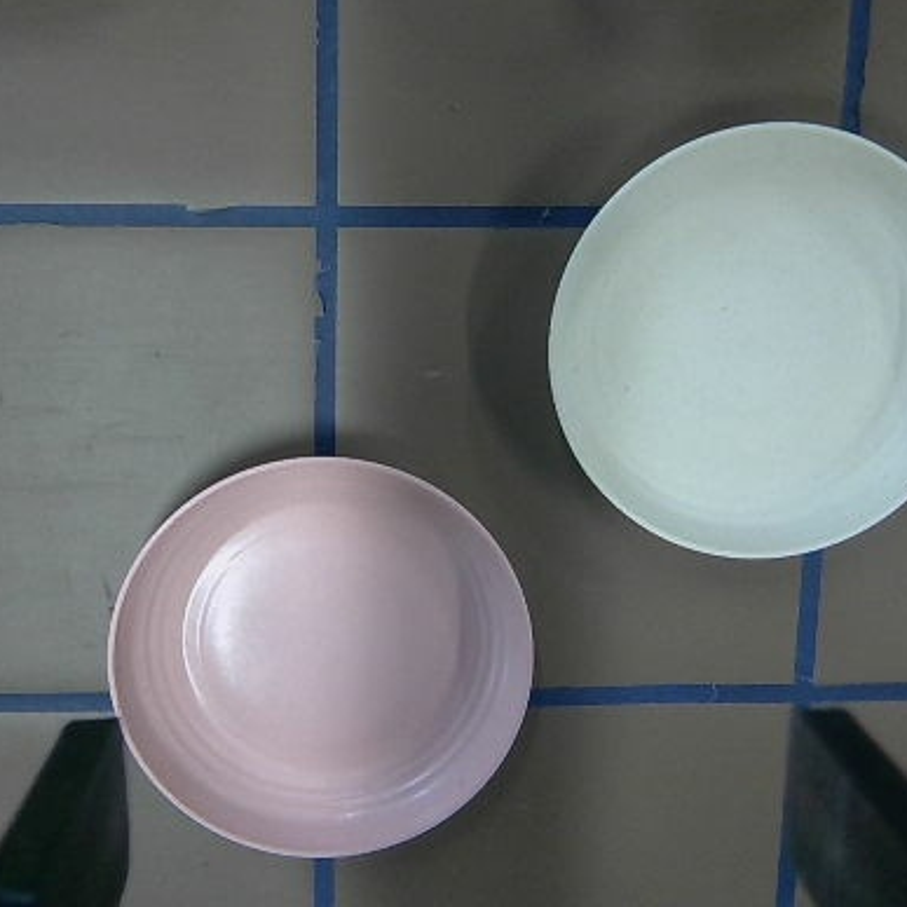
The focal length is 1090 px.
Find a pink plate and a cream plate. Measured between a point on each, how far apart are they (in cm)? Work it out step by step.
Pink plate: pixel (319, 636), depth ≈ 53.7 cm
Cream plate: pixel (772, 322), depth ≈ 51.3 cm
Gap in the image plane ≈ 26.4 cm
Depth gap = 53.7 − 51.3 = 2.4 cm
Distance = √(gap in the image plane² + depth gap²) = √(26.4² + 2.4²) = 26.5 cm
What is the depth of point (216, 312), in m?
0.511
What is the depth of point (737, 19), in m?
0.494
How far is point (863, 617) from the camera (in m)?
0.546
